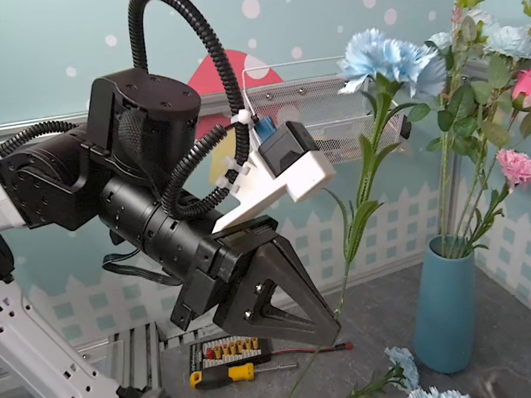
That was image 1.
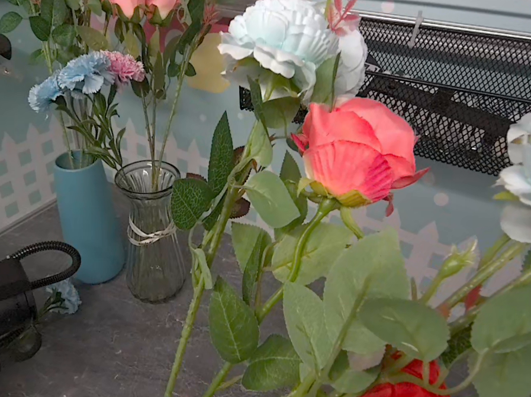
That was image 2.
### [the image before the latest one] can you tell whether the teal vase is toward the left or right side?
right

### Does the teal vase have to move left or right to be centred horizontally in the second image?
right

